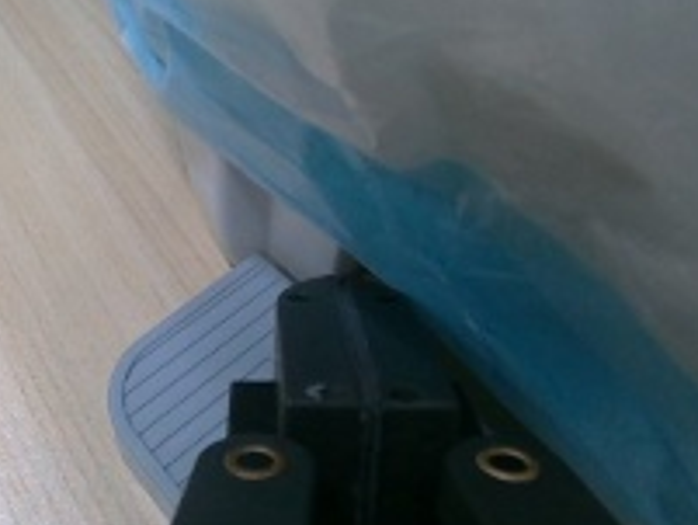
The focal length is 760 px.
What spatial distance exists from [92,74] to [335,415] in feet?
0.376

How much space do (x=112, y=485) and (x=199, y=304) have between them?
1.23 inches

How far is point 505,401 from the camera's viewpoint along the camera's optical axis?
83mm

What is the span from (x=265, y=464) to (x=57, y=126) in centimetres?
10.6

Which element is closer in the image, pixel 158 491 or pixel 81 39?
pixel 158 491

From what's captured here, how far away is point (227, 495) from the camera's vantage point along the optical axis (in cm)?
6.1

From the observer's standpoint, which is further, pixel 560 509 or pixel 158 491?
pixel 158 491

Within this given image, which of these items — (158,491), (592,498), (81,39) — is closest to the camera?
(592,498)

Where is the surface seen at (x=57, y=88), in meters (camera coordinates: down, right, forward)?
(-0.037, -0.062, 0.154)

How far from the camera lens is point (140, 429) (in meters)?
0.107

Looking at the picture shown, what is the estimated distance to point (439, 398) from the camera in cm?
7.4

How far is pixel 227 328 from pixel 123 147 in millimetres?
52

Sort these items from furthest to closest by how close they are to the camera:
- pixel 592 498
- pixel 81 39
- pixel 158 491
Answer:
1. pixel 81 39
2. pixel 158 491
3. pixel 592 498

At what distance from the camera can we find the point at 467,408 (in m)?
0.079

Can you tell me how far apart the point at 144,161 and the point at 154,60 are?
0.050m

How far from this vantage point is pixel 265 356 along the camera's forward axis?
0.379 feet

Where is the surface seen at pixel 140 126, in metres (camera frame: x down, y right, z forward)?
(-0.028, -0.043, 0.151)

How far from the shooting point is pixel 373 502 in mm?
74

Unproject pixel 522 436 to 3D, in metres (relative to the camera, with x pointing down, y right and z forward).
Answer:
(0.016, 0.016, 0.073)

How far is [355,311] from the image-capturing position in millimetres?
90

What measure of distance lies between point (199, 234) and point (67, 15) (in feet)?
0.225

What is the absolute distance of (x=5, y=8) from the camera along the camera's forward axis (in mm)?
165
